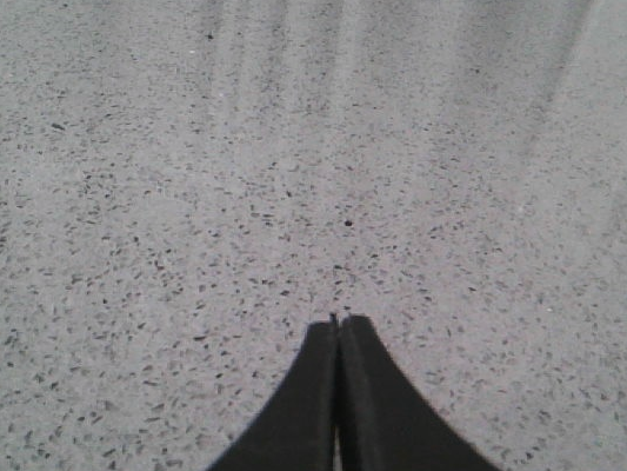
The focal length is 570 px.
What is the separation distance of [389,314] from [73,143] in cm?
14.5

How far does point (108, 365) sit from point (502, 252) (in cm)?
13.9

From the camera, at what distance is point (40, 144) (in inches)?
9.19

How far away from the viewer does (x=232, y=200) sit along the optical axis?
219 millimetres

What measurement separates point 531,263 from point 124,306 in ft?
0.462

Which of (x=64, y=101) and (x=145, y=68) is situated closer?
(x=64, y=101)

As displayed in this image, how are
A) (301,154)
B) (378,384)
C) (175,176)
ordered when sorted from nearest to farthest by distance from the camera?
(378,384) → (175,176) → (301,154)

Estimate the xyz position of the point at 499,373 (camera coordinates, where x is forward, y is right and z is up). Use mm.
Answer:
(170, 55, -41)

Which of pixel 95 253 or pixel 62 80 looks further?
pixel 62 80

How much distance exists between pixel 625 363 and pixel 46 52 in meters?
0.291

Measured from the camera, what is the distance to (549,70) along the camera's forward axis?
1.180ft

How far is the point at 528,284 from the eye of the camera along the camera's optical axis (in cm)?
20.1

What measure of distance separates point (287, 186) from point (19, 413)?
12.1 cm

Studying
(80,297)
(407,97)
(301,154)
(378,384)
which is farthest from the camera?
(407,97)

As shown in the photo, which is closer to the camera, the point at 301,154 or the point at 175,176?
the point at 175,176

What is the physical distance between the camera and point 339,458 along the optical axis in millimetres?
102

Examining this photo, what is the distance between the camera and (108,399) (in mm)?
151

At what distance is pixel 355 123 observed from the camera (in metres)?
0.277

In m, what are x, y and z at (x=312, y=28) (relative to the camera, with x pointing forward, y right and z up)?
(0.367, -0.001, 0.133)

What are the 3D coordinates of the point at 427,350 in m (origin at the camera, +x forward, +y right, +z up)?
(0.174, 0.034, -0.034)

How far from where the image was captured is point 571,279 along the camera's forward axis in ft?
0.673

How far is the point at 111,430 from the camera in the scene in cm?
14.5
